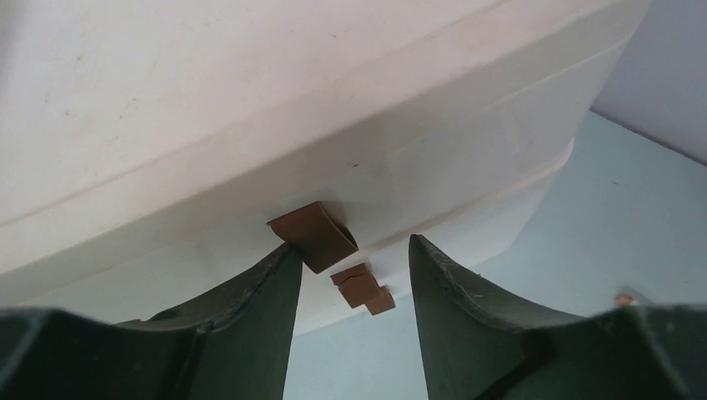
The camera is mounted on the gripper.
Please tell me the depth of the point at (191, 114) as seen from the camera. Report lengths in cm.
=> Around 13 centimeters.
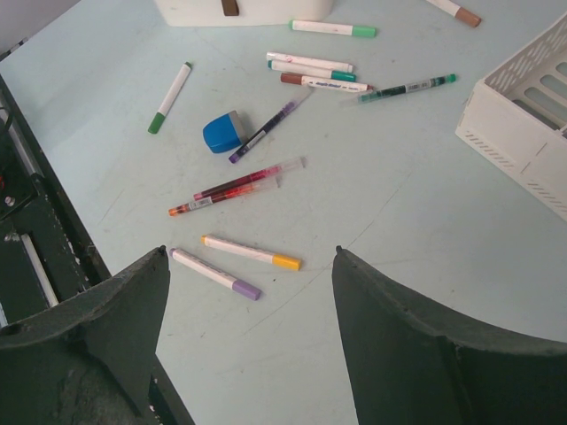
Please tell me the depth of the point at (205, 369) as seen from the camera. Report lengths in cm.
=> Around 41 centimeters.
